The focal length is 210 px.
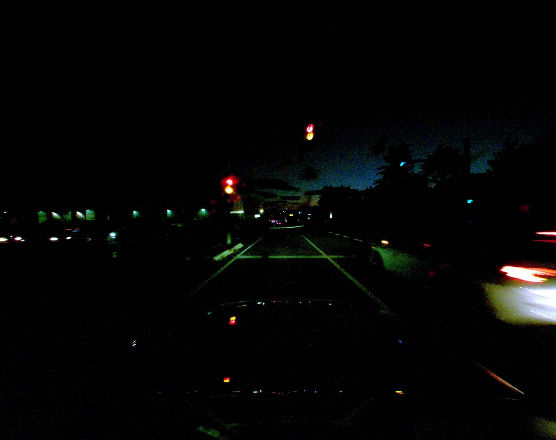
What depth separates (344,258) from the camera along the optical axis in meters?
7.94

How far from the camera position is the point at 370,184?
36.2 m

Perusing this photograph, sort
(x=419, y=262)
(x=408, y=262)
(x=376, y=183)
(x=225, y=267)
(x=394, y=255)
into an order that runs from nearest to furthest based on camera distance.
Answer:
(x=419, y=262) → (x=408, y=262) → (x=394, y=255) → (x=225, y=267) → (x=376, y=183)

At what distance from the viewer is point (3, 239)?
22.0 metres

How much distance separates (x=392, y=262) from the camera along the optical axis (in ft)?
15.8

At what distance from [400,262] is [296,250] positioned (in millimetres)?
5737

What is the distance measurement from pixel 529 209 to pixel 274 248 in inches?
769

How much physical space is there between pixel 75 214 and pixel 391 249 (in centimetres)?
10845

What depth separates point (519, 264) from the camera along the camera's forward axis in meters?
2.46

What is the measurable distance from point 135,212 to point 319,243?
2928 inches

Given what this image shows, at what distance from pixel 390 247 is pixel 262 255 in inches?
200

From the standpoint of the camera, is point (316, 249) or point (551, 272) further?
point (316, 249)

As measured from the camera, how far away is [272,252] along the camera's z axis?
9547mm

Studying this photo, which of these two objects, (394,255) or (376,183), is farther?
(376,183)

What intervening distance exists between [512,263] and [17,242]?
123ft

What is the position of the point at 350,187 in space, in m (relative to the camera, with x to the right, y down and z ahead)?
(21.64, -9.56, 65.27)

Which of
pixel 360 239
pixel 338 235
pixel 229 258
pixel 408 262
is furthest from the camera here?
pixel 338 235

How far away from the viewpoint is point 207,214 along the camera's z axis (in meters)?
67.5

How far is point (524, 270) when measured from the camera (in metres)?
2.42

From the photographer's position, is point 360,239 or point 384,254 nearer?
point 384,254

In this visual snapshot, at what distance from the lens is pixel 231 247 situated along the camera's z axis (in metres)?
10.5

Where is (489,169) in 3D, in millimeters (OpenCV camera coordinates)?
(18581, -4309, 18620)

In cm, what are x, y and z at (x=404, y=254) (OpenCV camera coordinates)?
(258, 73, 437)
